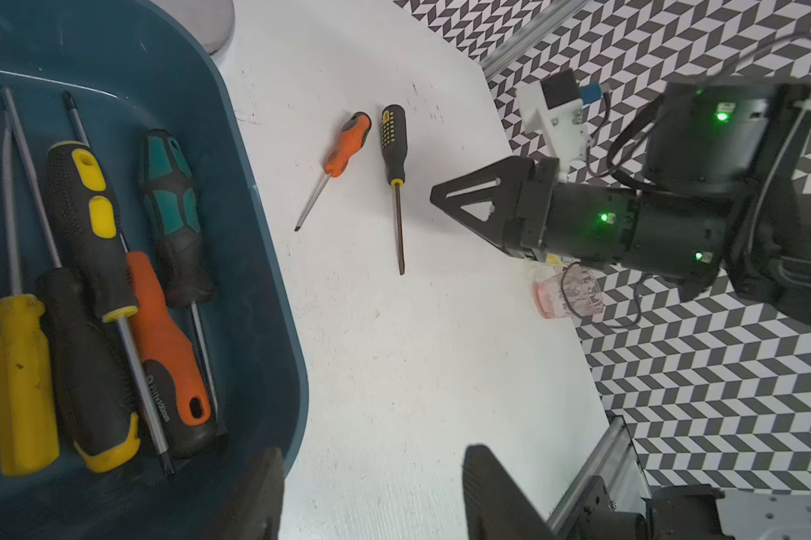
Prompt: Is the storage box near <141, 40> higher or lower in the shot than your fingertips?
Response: higher

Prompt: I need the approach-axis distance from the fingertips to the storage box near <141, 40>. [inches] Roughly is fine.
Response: 7 in

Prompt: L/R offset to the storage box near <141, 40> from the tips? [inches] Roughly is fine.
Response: left: 5 in

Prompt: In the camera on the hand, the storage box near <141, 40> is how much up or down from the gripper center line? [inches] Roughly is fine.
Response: up: 4 in

